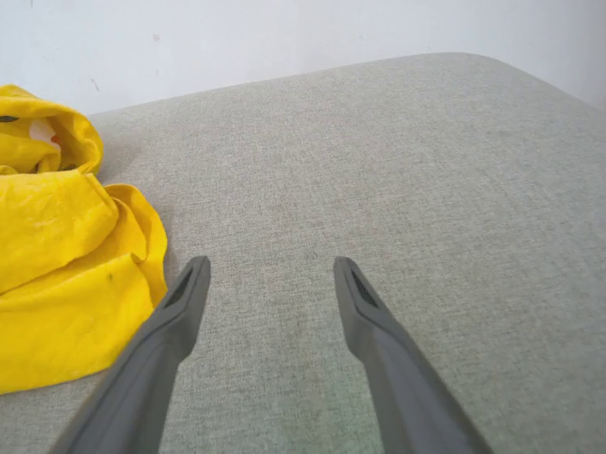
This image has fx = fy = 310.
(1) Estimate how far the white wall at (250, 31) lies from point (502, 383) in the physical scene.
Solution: 501 millimetres.
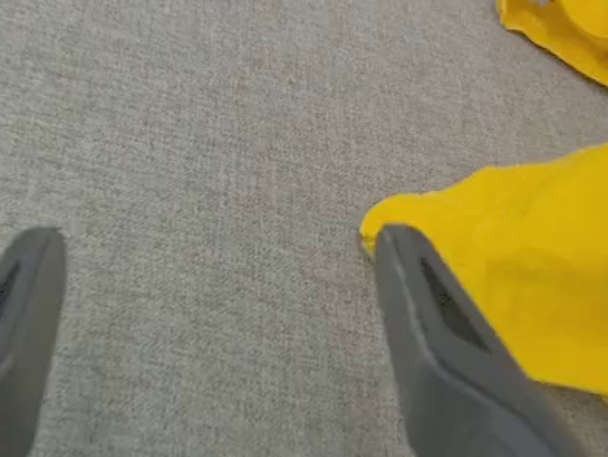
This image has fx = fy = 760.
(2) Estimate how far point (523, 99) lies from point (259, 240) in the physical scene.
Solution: 120 millimetres.
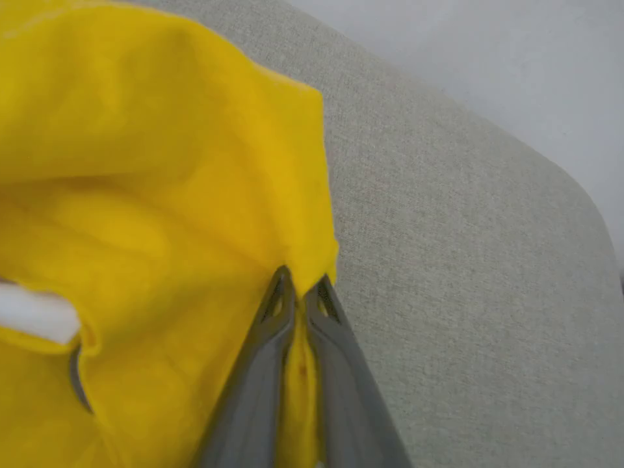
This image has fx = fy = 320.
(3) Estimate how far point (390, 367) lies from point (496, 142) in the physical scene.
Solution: 210 millimetres.
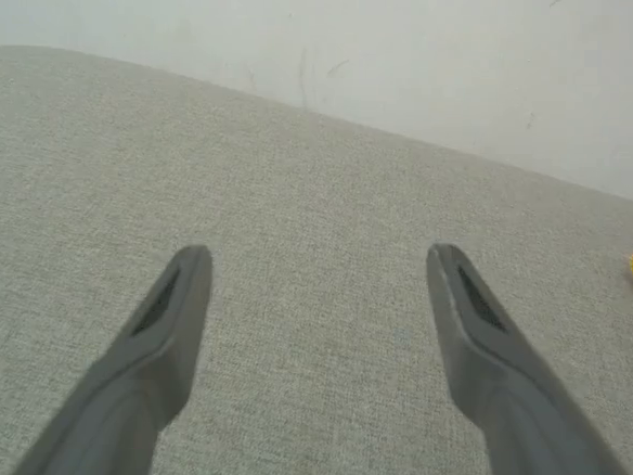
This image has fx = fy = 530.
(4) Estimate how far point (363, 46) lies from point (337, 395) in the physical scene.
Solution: 431 millimetres.
